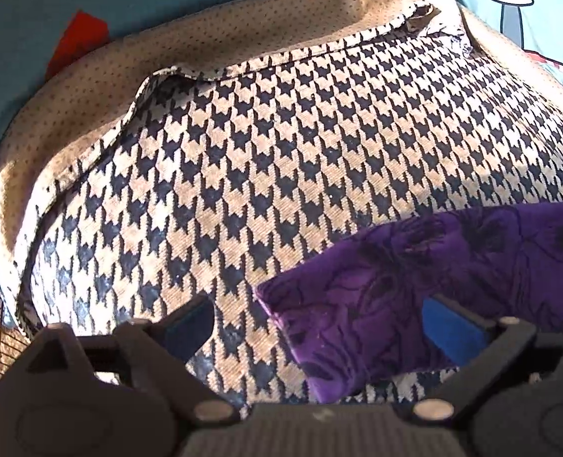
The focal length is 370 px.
Query: I need to know: is the spot at pixel [559, 152] over 150 millimetres from the camera? Reply YES or NO.
Result: YES
Query: Could you work out the distance between the spot at pixel [292, 26] and the spot at pixel [332, 338], in mm? No need to be exact. Digits only.
Result: 291
Query: If I'm looking through this camera, how far away is the spot at pixel [325, 128], in mm? No need to be exact. Digits only.
Result: 266
Query: Is the distance from the camera to the spot at pixel [332, 338] smaller than the distance from the camera to the spot at pixel [247, 50]? Reply YES or NO.
Result: YES
Query: Of the spot at pixel [480, 332] and the spot at pixel [292, 26], which one is farther from the camera?
Result: spot at pixel [292, 26]
Query: please estimate depth for the spot at pixel [80, 374]
Use mm. No need to be exact. Digits only.
Result: 70
Query: Measure the spot at pixel [559, 152] to the spot at pixel [80, 374], straight line. Use mm. No need to be exact. Digits only.
Result: 411
